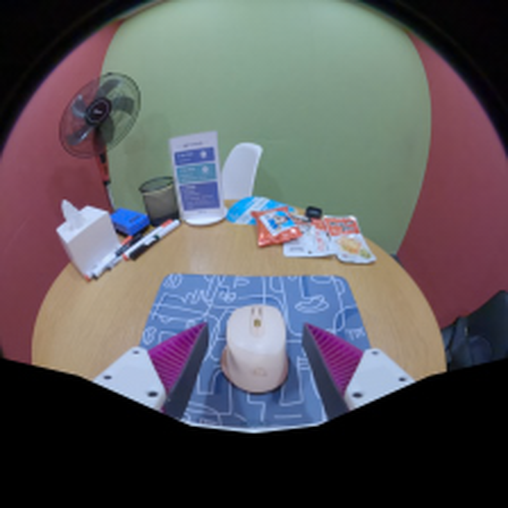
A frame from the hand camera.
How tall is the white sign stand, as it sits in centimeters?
roughly 18.7 centimeters

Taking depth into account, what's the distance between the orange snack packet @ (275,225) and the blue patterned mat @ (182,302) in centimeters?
roughly 22.6 centimeters

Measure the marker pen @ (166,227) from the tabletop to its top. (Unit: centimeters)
roughly 1.5 centimeters

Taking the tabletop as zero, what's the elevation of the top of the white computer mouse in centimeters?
roughly 4.6 centimeters

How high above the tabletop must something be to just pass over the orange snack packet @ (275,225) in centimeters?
roughly 3.0 centimeters

